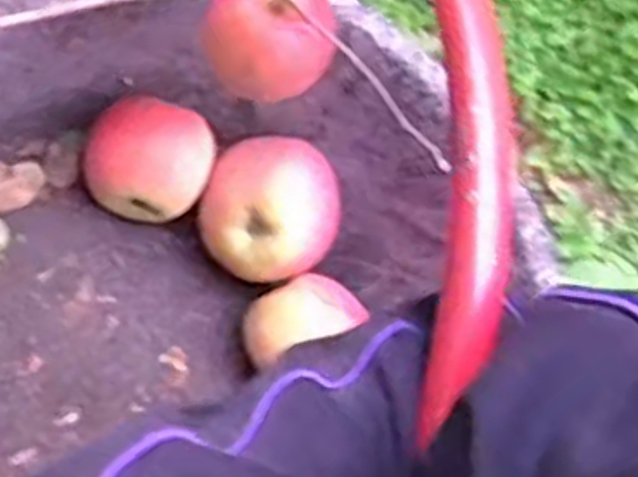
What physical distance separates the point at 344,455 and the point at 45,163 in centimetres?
40.2

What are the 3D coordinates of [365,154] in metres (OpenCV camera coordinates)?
(0.029, -0.055, 0.669)

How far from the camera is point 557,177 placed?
1.506m

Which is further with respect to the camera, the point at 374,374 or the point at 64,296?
the point at 64,296

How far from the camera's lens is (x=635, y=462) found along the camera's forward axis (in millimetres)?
279

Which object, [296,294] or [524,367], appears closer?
[524,367]

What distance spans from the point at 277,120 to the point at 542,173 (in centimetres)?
88.0

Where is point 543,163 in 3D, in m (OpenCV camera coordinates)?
(0.314, -0.109, 1.493)

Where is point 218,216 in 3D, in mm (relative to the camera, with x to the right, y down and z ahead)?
(-65, -14, 663)

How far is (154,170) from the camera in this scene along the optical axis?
624 millimetres

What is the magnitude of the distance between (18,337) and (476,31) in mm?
377

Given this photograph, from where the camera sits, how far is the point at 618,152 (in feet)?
4.902

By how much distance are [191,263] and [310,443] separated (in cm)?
38.5

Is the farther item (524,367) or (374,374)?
(374,374)

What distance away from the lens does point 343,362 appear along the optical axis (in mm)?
354

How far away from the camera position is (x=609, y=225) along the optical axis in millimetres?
1526

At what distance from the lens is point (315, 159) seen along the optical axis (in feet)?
2.177

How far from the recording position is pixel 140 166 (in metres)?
0.626

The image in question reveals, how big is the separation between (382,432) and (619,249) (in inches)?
49.43

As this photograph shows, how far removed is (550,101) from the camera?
1.476 metres

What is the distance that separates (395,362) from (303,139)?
35.3cm

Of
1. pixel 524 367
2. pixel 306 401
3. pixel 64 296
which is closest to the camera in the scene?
pixel 524 367

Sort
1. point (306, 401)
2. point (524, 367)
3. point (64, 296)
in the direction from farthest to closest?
point (64, 296) → point (306, 401) → point (524, 367)
